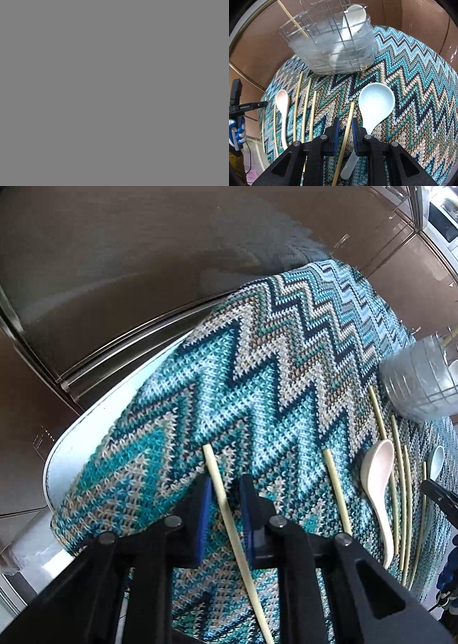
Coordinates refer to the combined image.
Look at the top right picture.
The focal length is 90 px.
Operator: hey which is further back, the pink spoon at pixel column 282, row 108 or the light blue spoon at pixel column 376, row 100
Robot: the pink spoon
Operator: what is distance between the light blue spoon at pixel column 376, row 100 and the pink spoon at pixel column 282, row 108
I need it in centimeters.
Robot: 19.4 cm
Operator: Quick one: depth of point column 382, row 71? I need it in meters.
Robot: 0.149 m
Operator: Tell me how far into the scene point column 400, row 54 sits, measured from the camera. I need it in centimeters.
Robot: 15.3 cm
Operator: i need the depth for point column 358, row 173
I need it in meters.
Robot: 0.092 m
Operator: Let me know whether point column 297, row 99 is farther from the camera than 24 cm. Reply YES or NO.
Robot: NO
